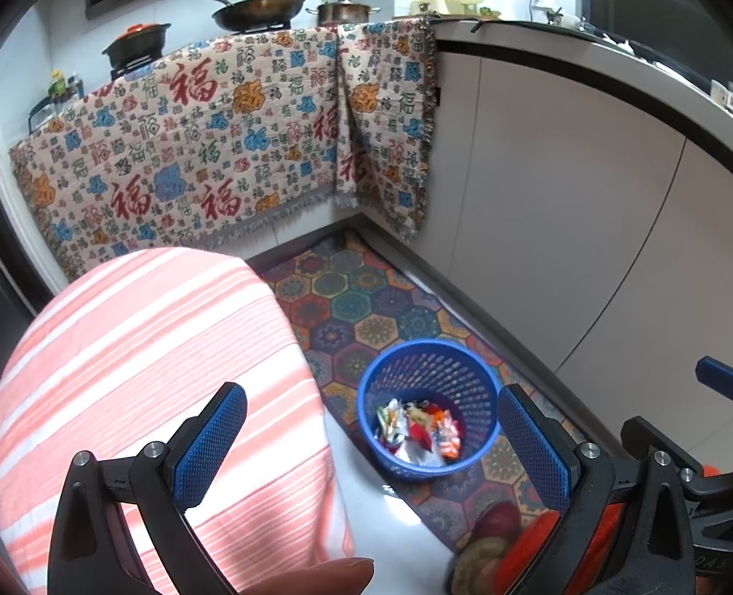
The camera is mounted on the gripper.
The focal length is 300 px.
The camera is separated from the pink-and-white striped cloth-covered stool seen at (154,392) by 25.0 cm.
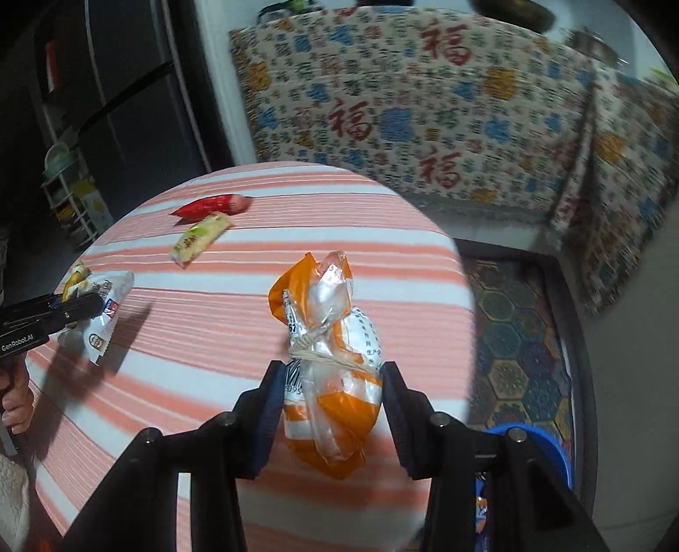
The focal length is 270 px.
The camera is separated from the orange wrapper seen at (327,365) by 11.2 cm.
